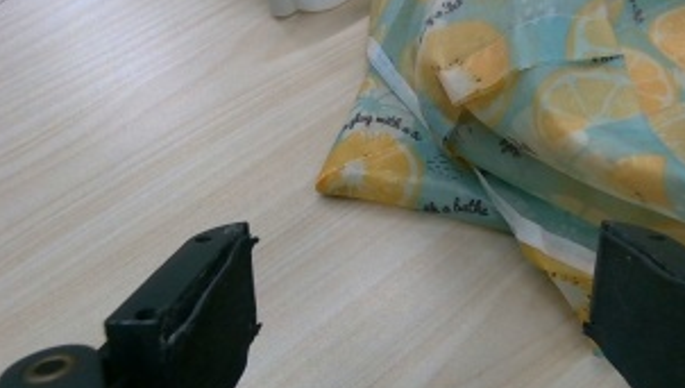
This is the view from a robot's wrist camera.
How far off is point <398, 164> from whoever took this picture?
I'd say 20.0cm.

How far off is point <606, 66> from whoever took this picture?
I'd say 12.5cm.

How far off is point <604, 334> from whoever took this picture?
I'd say 9.1cm.

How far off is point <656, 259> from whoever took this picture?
I'd say 7.7cm.

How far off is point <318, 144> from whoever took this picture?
I'd say 22.2cm.

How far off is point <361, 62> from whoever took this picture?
I'd say 24.6cm.

